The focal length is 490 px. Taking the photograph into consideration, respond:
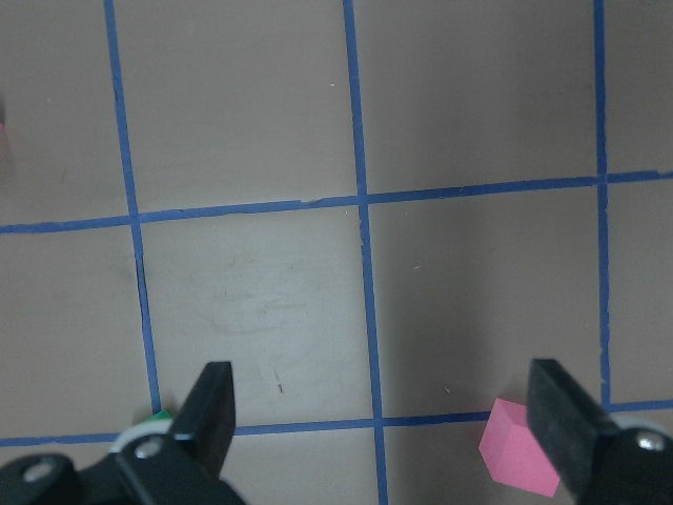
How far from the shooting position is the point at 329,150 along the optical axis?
19.39 inches

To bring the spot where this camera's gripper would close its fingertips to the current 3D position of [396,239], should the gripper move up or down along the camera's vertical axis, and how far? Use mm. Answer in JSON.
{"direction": "up", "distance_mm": 50}

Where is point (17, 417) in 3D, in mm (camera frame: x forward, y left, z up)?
(536, 359, -182)

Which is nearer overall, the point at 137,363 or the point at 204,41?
the point at 204,41

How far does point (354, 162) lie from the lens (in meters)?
0.493

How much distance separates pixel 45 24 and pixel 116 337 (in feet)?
1.064

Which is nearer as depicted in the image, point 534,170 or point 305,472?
point 534,170

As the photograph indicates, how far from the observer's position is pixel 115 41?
488 mm

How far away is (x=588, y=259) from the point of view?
494 millimetres

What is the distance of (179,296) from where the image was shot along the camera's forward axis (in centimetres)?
51.5

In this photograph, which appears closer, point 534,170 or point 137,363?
point 534,170

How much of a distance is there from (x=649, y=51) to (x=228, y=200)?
43.6cm

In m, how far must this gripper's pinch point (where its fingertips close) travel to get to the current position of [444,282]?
0.355

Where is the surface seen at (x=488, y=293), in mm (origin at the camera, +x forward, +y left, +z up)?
(502, -146, -43)

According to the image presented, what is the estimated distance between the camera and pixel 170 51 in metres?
0.487

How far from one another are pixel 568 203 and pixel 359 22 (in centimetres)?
27.2

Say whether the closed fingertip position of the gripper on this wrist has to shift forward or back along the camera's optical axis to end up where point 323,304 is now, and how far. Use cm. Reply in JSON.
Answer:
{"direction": "forward", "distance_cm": 35.1}

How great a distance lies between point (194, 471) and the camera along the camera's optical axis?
88 mm

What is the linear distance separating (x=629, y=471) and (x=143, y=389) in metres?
0.526

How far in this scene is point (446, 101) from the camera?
48.3 cm

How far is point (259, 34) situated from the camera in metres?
0.482

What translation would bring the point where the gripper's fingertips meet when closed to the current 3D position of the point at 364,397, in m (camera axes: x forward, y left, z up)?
(0.360, -0.009, -0.116)

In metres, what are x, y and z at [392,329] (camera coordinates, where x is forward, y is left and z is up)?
(0.510, -0.050, -0.082)

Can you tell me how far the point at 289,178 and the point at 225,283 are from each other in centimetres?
12.8

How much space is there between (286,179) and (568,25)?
31.0 cm
